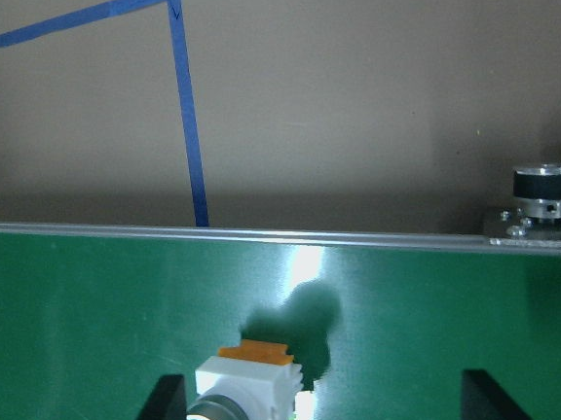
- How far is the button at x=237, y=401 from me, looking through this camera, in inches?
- 8.0 in from the camera.
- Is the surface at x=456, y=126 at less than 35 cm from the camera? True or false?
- true
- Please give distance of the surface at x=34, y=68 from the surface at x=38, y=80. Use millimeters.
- Straight line: 9 mm.
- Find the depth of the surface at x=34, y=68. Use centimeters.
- 33.8 cm or so.
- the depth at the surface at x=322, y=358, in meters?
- I'd estimate 0.213 m.
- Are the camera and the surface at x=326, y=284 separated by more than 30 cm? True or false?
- false
